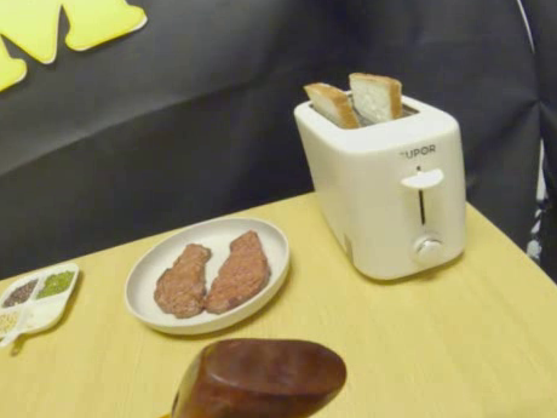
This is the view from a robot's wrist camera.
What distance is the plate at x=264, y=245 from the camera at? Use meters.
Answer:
0.485 meters
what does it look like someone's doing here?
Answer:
preparing a meal
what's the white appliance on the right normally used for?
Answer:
toasting bread
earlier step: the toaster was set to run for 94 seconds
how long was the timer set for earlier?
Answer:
94 seconds
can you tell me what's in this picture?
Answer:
a light wooden table holds a white toaster with two slices of bread, a plate with two pieces of what looks like cooked meat, a small divided dish and a shiny dark brown object in front.
